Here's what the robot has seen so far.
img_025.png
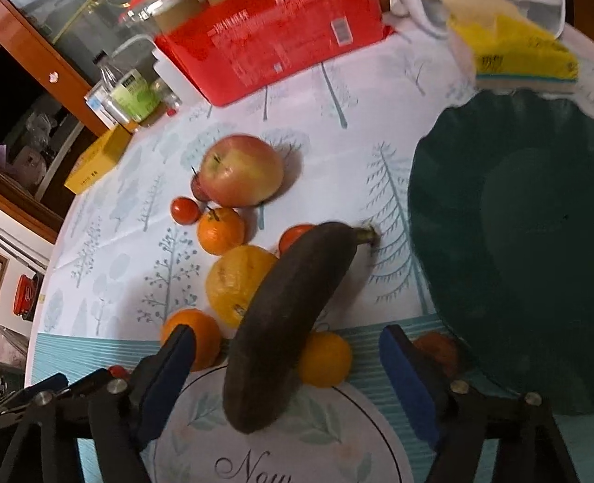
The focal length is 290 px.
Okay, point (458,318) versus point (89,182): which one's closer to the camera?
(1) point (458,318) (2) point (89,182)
1
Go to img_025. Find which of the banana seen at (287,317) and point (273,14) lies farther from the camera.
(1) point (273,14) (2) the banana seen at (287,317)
1
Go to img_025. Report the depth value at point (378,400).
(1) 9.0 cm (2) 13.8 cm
2
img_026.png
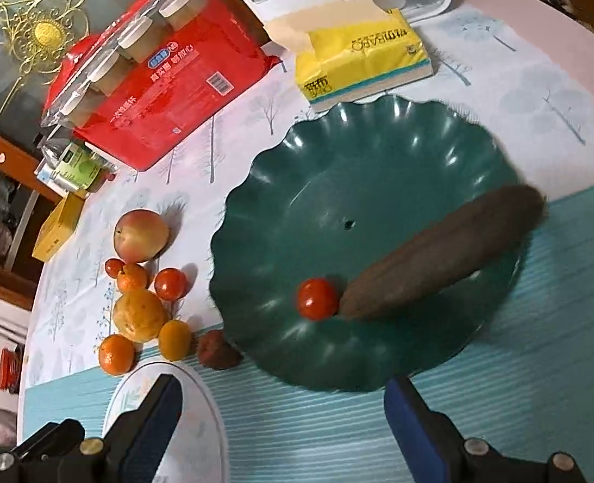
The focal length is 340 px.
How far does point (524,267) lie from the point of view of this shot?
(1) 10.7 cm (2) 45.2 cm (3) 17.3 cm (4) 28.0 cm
3
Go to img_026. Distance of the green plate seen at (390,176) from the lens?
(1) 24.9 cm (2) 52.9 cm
1
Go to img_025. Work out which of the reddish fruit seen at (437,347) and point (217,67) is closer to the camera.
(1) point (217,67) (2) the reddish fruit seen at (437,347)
2
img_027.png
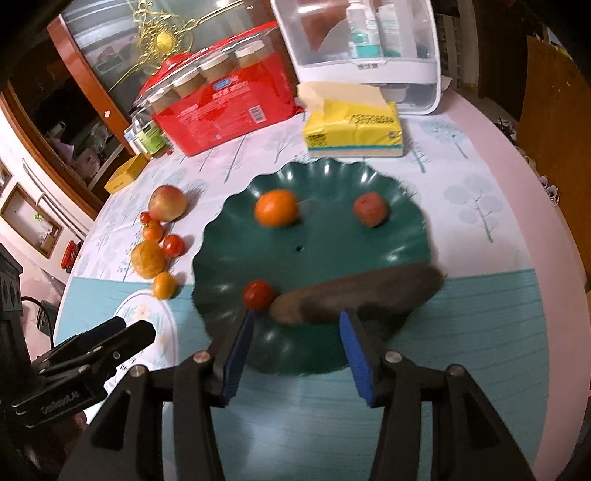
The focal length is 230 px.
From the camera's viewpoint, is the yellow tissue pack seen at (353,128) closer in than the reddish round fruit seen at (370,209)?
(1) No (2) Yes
1
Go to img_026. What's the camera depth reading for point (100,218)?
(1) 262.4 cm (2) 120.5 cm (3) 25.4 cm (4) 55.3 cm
4
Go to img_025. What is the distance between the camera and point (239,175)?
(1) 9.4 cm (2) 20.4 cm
2
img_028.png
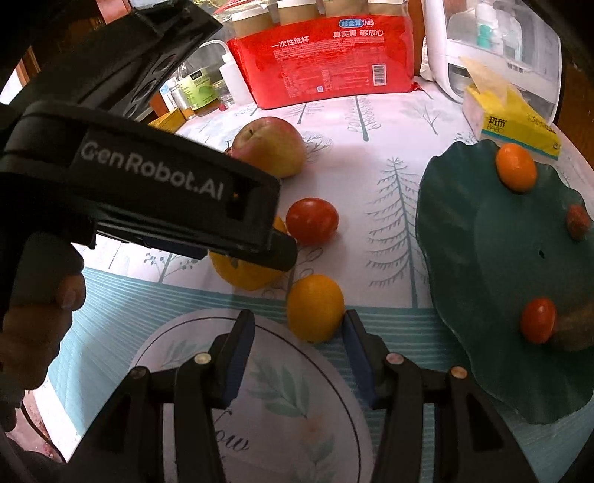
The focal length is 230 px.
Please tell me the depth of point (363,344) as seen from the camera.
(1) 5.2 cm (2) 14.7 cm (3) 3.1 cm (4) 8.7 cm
4
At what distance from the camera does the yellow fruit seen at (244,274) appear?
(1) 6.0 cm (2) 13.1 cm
2
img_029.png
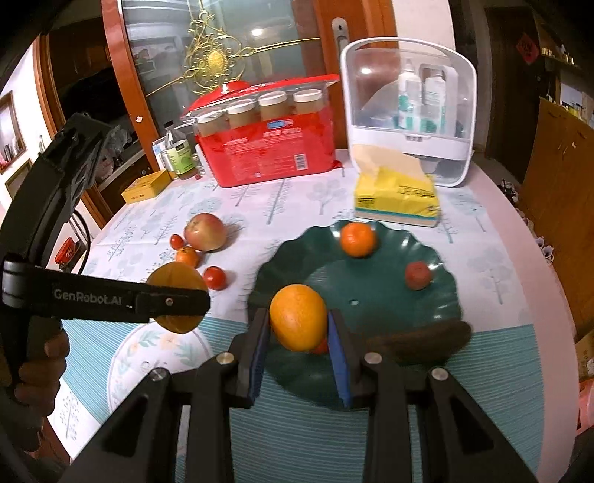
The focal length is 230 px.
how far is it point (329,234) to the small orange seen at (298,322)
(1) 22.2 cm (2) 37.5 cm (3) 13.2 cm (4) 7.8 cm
1
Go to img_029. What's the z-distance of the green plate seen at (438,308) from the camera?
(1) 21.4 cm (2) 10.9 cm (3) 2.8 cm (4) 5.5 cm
1
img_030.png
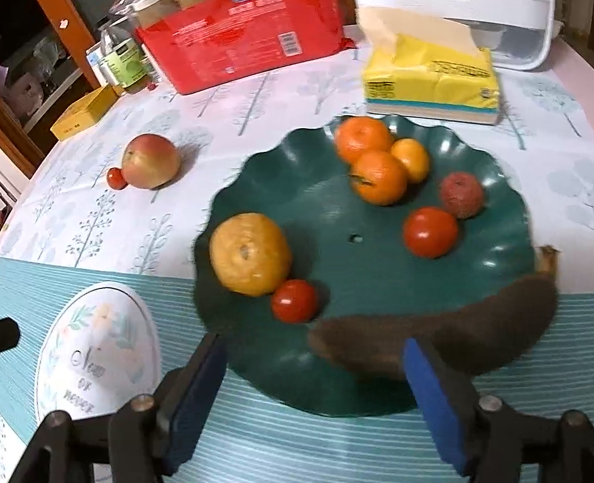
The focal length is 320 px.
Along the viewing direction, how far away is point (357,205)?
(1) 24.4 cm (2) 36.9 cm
1
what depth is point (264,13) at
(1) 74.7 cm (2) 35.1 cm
2
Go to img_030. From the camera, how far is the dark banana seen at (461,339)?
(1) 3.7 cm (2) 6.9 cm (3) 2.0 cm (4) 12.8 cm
4
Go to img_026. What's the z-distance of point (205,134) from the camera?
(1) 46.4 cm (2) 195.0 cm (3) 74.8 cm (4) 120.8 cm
1
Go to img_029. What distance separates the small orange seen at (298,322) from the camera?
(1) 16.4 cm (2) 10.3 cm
2
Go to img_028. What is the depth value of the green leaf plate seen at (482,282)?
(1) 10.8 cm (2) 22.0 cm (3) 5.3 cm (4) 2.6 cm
1
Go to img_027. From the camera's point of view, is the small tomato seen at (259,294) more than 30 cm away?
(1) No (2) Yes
1
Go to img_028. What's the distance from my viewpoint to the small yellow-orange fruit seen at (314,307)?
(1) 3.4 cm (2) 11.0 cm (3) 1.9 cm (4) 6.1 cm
2
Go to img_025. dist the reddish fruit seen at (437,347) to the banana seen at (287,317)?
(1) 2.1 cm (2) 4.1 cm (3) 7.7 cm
3
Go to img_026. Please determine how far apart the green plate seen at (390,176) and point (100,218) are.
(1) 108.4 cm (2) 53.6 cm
2
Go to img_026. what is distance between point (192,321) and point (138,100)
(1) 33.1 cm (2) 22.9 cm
1
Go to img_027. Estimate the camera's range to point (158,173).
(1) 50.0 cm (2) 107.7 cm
1
